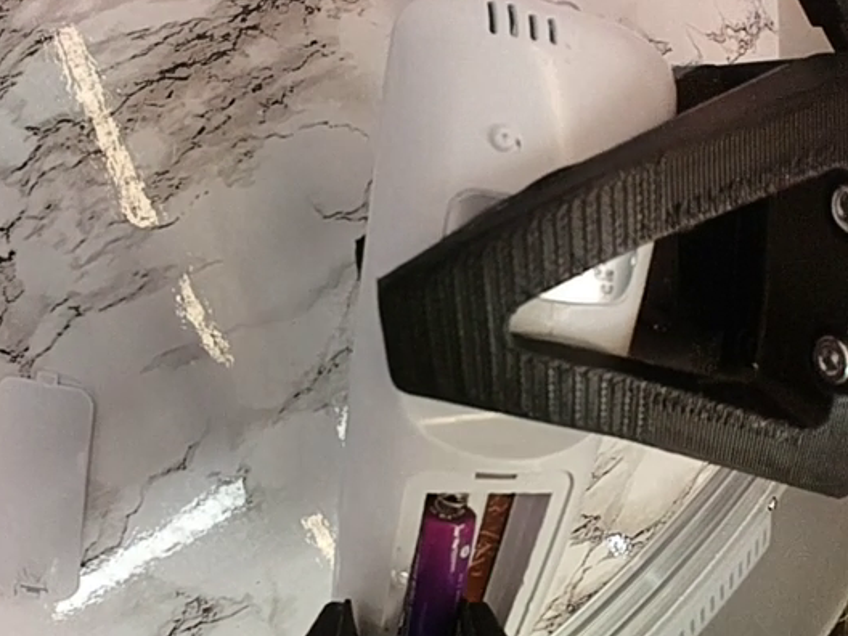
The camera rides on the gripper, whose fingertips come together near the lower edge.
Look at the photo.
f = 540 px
Self-check: in my camera frame, up or down to aim at the dark blue-purple battery? Format: JSON

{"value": "up"}

